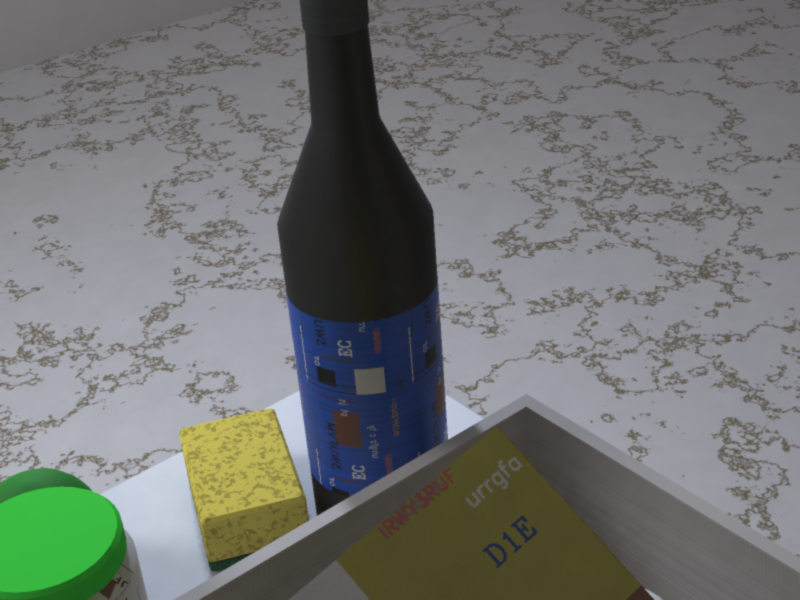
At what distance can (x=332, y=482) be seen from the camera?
0.679 m

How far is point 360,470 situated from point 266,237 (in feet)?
6.001

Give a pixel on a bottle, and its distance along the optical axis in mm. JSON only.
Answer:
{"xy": [358, 273], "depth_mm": 603}

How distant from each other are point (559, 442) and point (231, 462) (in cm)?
18.2

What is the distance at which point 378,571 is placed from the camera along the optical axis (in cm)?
45.5

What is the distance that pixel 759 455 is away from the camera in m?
1.828

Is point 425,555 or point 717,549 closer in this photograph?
point 425,555

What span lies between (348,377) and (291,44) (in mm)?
2792

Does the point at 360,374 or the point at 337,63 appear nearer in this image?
the point at 337,63

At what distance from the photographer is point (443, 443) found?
2.148ft

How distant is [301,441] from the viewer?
2.580 ft

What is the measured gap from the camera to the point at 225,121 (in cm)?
294.4

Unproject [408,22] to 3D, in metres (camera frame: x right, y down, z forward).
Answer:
(0.022, -0.726, 3.405)

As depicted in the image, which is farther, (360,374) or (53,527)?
(360,374)

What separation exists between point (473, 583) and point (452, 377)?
5.192ft

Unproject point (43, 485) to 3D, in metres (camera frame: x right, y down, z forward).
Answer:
(-0.182, 0.095, 0.663)

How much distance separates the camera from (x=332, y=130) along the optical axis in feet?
1.934

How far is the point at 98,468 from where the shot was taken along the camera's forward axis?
190.7 cm
